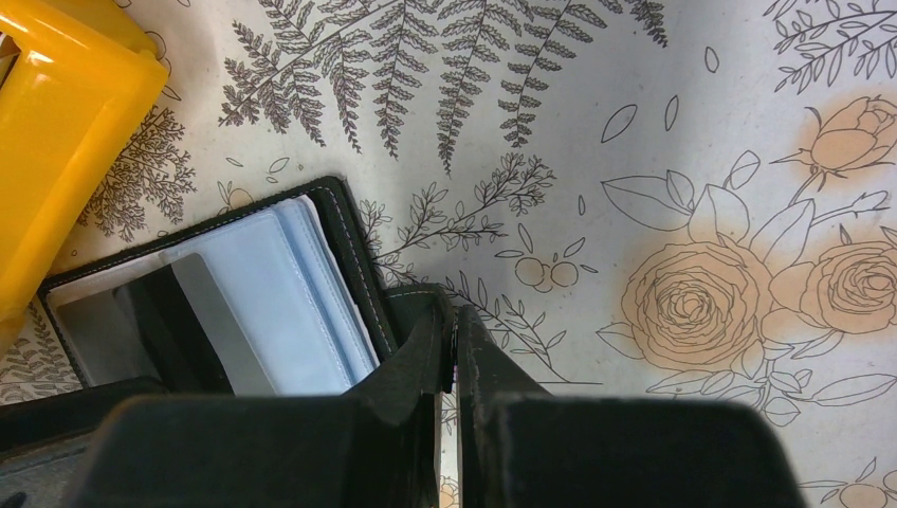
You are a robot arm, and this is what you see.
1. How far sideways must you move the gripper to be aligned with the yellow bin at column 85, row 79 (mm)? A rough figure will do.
left: 98mm
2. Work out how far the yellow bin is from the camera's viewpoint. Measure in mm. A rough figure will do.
~121mm
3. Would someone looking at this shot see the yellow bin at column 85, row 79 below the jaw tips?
no
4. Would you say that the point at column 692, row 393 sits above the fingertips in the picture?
no
